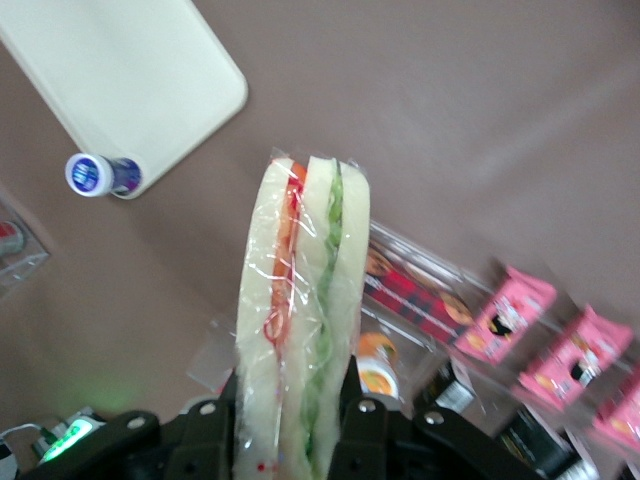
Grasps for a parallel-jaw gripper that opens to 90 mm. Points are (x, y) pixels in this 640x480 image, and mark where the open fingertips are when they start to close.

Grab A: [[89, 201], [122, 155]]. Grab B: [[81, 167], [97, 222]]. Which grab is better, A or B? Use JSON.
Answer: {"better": "A", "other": "finger_hits_object"}

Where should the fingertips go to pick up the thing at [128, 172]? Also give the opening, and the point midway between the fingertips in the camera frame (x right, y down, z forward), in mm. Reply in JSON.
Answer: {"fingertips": [[100, 147], [104, 202]], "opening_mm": 74, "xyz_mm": [-304, -89, 523]}

